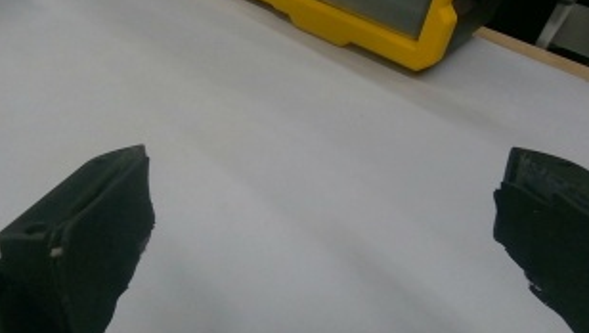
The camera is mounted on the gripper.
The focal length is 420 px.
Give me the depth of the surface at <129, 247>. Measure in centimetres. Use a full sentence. The distance between the lens and the surface at <129, 247> is 8.0 cm.
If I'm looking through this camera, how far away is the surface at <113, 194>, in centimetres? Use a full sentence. The surface at <113, 194> appears at a camera distance of 7.3 cm.
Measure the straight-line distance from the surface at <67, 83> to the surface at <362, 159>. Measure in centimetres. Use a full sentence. The surface at <362, 159> lies at a distance from the surface at <67, 83> of about 18.6 cm.
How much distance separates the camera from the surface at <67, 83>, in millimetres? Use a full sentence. Seen from the camera, the surface at <67, 83> lies at a depth of 250 mm.
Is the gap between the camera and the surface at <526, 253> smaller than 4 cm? No
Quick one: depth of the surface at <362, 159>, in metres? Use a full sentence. The z-distance from the camera to the surface at <362, 159> is 0.237 m.
